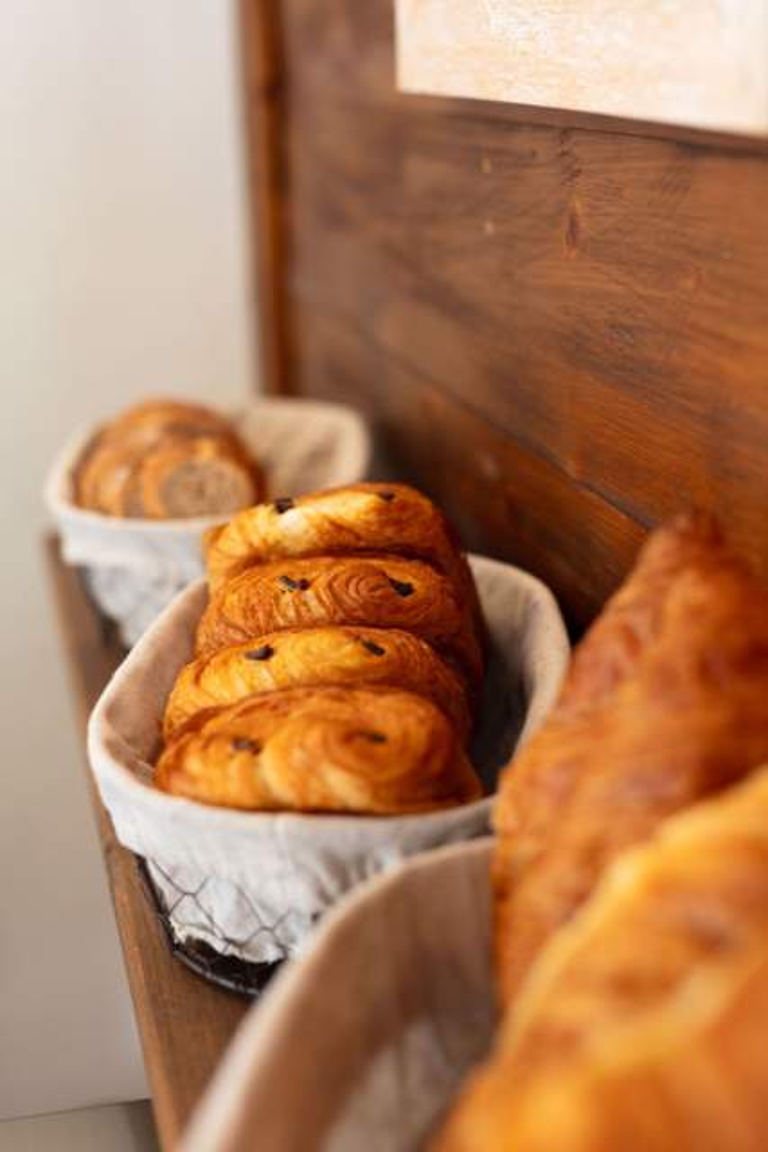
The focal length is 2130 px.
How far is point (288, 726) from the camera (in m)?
0.811
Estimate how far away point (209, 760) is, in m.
0.813
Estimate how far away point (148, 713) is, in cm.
91.4
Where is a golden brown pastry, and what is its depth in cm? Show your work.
Pixel: (324, 753)
Edge pixels: (162, 756), (464, 756)
Size in the image = 464 − 162 = 302 px
Physical size ≈ 11.5 cm
Distance from the camera = focal length × physical size ÷ size in the image = 2130 × 11.5 ÷ 302 = 81.1 cm
